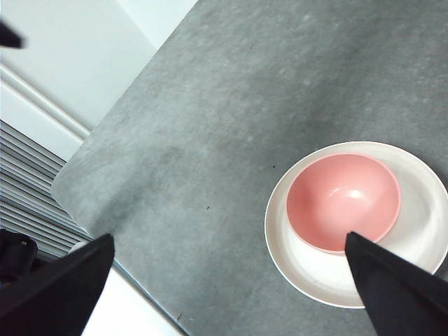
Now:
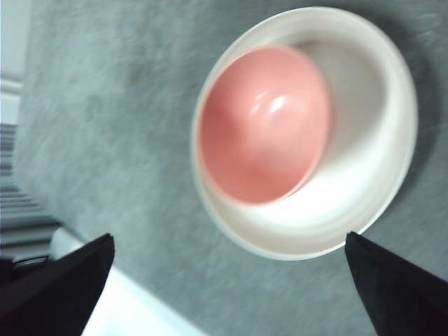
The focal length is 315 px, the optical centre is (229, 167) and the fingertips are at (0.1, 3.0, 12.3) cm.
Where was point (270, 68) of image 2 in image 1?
[355, 169]
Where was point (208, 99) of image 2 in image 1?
[302, 173]
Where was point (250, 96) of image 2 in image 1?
[330, 184]
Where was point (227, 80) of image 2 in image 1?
[320, 166]
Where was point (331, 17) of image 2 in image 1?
[400, 154]
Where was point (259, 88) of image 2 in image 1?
[339, 180]
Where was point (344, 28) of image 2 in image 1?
[407, 164]
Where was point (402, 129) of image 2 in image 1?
[441, 236]
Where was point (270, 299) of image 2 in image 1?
out of view
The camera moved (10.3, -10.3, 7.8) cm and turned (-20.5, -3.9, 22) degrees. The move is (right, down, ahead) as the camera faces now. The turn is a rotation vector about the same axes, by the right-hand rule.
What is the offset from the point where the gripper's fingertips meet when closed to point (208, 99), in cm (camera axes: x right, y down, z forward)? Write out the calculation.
In image 1: (302, 173)
Lens distortion: small
Corrected for the turn = (302, 173) rotated by (20.5, 3.9, -22) degrees = (305, 22)
Disparity in x = 305 - 208 = 97 px
Pixels from centre = 305 - 229 = 76 px
Depth = (focal length · move right - pixels from centre · move ahead) / disparity = (315 · 10.3 - 76 · 7.8) / 97 = (3244.5 - 592.8) / 97 = 2651.7 / 97 = 27.3 cm
Right of the camera = (x - centre x) · depth / focal length = (208 - 229) · 27.3 / 315 = -1.8 cm
Down from the camera = (y - centre y) · depth / focal length = (99 - 167) · 27.3 / 315 = -5.9 cm
Offset = (right, down, depth) - fingertips = (-1.8, -5.9, 27.3) - (0.1, 3.0, 12.3) = (-1.9, -8.9, 15.0) cm
Between the fingers? no
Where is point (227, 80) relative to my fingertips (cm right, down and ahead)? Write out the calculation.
In image 1: (320, 166)
Lens distortion: small
Corrected for the turn = (320, 166) rotated by (20.5, 3.9, -22) degrees = (322, 6)
Disparity in x = 322 - 227 = 95 px
Pixels from centre = 322 - 229 = 93 px
Depth = (focal length · move right - pixels from centre · move ahead) / disparity = (315 · 10.3 - 93 · 7.8) / 95 = (3244.5 - 725.4) / 95 = 2519.1 / 95 = 26.5 cm
Right of the camera = (x - centre x) · depth / focal length = (227 - 229) · 26.5 / 315 = -0.2 cm
Down from the camera = (y - centre y) · depth / focal length = (80 - 167) · 26.5 / 315 = -7.3 cm
Offset = (right, down, depth) - fingertips = (-0.2, -7.3, 26.5) - (0.1, 3.0, 12.3) = (-0.3, -10.3, 14.2) cm
Between the fingers? no
